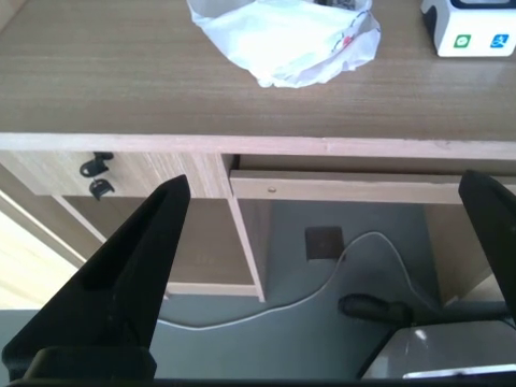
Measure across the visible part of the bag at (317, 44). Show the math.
Actual size ≈ 20.1 cm
Opposite edges: (214, 44), (378, 44)
Apparent size = 378 − 214 = 164 px
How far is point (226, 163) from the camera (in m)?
0.466
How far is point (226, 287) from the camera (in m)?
0.943
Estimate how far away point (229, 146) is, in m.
0.395
